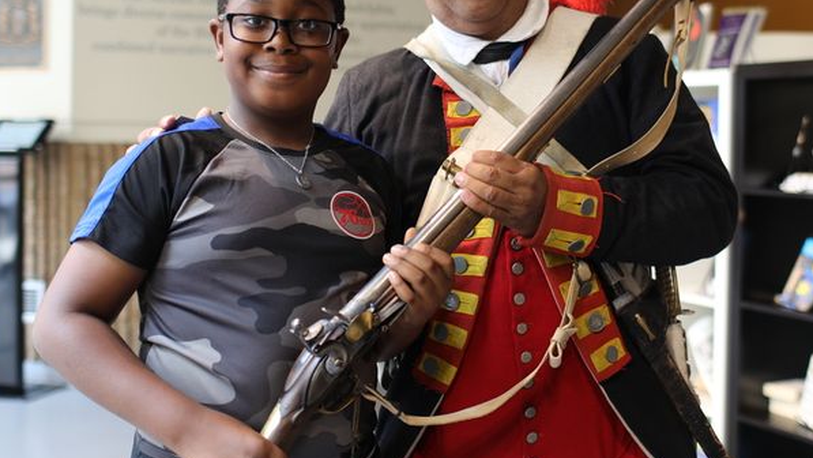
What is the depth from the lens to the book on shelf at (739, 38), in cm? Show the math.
Edges: (744, 8), (726, 68)
True span across the view ≈ 24.2 cm
Span in the image = √((744 - 726)² + (68 - 8)²) = 63 px
Focal length ≈ 1030 px
Distance = focal length × true span / span in the image = 1030 × 24.2 / 63 = 395.7 cm
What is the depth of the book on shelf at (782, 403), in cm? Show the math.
Edges: (761, 388), (804, 388)
True span across the view ≈ 14.9 cm
Span in the image = 804 - 761 = 43 px
Distance = focal length × true span / span in the image = 1030 × 14.9 / 43 = 356.9 cm
